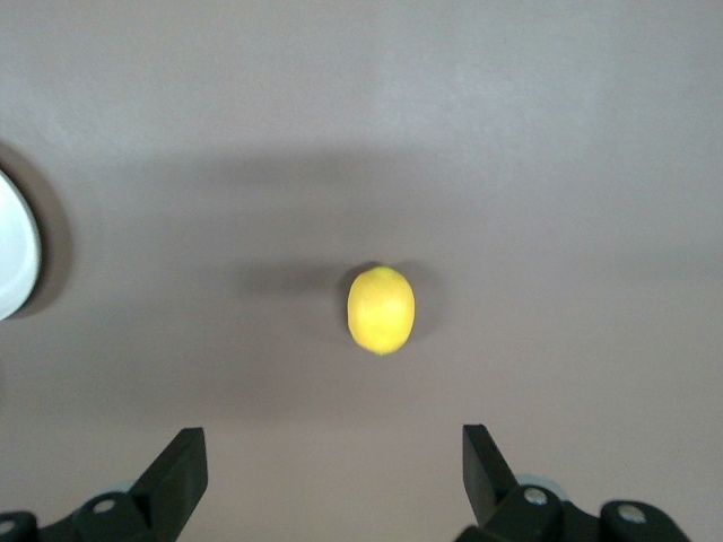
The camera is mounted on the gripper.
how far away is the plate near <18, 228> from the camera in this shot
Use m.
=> 0.424 m.
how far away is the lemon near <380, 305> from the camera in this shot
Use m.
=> 0.381 m.
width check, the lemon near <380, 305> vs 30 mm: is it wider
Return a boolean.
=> True
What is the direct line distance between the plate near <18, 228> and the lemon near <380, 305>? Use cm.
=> 36.2 cm.
